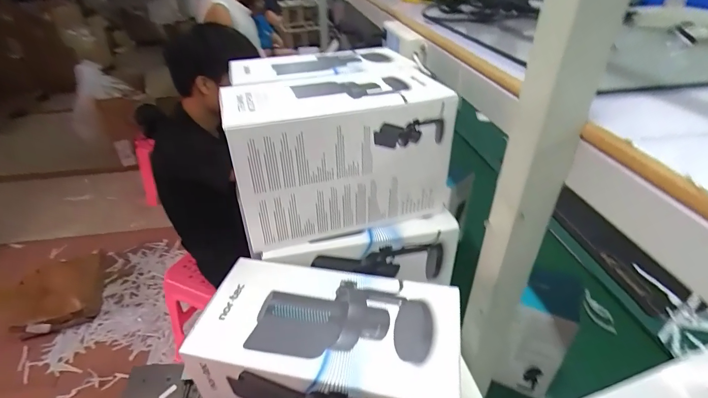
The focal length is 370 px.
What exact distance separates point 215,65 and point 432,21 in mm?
696

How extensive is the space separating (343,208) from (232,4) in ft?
5.671

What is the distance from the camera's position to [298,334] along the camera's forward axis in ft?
1.070

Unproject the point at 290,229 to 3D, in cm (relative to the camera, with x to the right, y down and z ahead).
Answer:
(-7.0, 3.3, 41.3)

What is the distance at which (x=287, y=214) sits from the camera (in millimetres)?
402

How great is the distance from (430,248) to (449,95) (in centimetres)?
18.4

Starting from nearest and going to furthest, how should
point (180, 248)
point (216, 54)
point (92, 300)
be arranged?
point (216, 54)
point (92, 300)
point (180, 248)

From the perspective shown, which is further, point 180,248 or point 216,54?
point 180,248

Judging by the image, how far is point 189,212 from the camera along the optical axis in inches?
52.41

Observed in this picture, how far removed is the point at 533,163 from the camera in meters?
0.310

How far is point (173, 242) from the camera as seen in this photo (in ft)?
7.323

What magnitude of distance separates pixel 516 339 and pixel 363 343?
1.329ft

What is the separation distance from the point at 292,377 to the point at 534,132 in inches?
10.81

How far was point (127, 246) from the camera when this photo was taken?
91.07 inches

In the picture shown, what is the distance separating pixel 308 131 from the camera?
1.139ft

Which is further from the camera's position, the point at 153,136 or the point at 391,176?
the point at 153,136

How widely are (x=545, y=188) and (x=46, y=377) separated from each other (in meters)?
2.059

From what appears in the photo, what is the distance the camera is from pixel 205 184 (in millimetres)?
1274

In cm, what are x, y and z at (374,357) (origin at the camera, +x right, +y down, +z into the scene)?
(1.7, 13.0, 30.6)

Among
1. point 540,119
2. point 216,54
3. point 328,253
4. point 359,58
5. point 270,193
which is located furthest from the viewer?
point 216,54

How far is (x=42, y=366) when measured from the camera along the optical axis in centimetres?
162.6

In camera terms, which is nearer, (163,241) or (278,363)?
(278,363)

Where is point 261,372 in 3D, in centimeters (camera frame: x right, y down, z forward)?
(-7.5, 14.1, 30.3)
